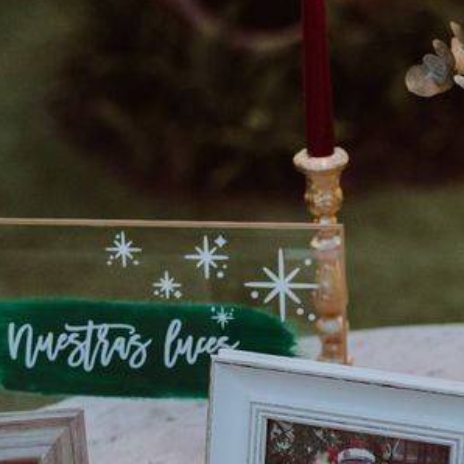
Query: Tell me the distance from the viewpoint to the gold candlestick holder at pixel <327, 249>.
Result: Depth: 1.45 m.
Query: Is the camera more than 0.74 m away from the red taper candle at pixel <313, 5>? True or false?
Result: true
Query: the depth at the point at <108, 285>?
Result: It's roughly 1.48 m from the lens.
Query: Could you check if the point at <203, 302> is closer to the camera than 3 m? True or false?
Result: true
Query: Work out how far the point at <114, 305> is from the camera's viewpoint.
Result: Estimated at 1.47 m.
